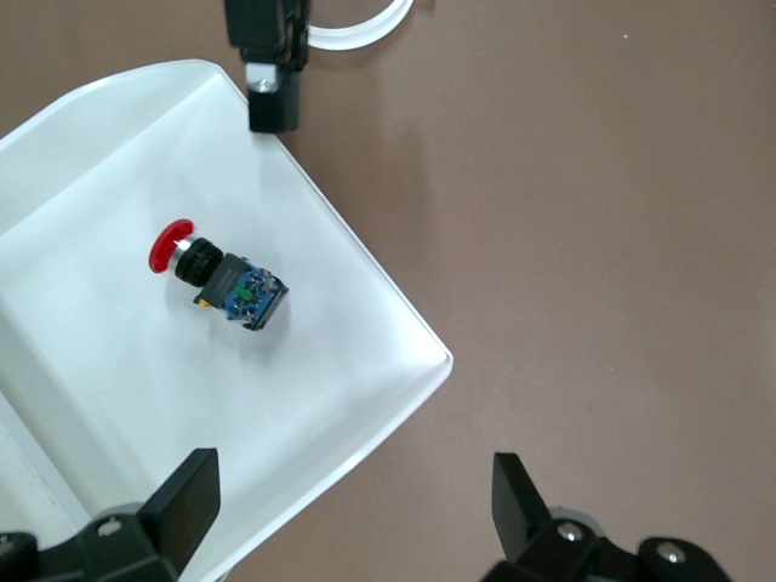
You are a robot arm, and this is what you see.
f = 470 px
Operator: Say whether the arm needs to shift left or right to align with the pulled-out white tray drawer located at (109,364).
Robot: left
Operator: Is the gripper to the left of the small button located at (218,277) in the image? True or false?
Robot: false
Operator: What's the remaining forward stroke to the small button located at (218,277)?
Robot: 12 centimeters
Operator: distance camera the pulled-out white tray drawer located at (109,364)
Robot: 30 centimeters
